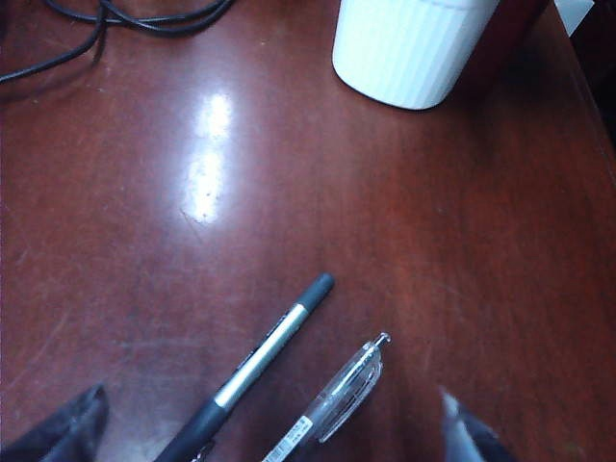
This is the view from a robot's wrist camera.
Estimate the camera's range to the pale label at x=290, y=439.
186 millimeters
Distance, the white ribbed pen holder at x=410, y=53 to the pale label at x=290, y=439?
216 millimeters
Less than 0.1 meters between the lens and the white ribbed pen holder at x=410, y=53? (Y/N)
N
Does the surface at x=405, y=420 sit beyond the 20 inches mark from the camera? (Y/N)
N
